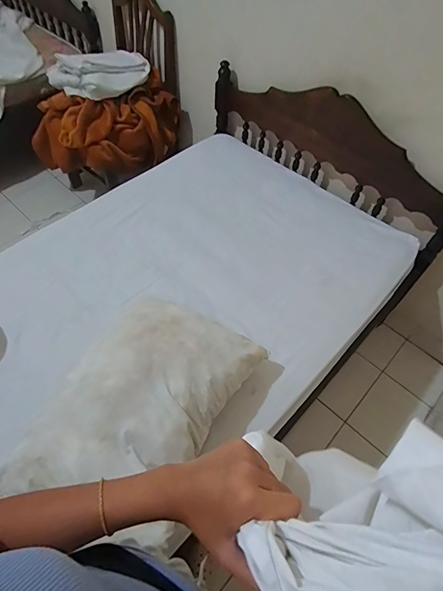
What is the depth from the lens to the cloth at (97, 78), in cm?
161.8
